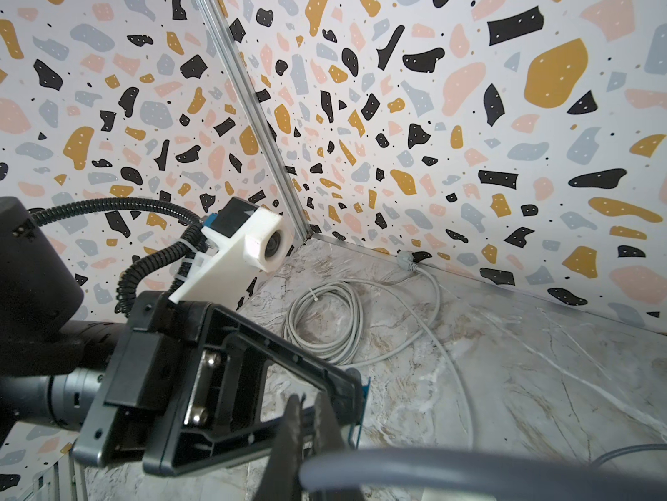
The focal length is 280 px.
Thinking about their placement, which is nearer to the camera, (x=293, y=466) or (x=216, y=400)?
(x=293, y=466)

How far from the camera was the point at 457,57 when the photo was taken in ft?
1.279

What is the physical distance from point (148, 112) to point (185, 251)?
21.25 inches

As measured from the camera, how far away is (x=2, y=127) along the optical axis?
40.3cm

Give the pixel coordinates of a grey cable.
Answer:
(433,475)

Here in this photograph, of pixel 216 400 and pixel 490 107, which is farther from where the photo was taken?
pixel 490 107

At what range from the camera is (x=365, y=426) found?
0.438 metres

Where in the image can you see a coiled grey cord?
[324,320]

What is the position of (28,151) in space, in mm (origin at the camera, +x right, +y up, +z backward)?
(-521, 157, -430)

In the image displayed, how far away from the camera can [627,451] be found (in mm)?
350

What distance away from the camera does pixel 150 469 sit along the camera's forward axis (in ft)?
0.327

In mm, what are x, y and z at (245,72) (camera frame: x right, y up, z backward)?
(-206, 384, -630)

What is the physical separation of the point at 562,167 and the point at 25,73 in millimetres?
819

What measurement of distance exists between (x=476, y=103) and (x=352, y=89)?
0.207m

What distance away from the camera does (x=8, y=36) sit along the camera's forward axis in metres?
0.389

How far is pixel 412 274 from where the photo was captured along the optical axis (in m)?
0.629

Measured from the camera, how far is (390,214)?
638 mm

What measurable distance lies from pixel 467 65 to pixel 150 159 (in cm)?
59.4

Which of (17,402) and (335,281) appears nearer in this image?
(17,402)
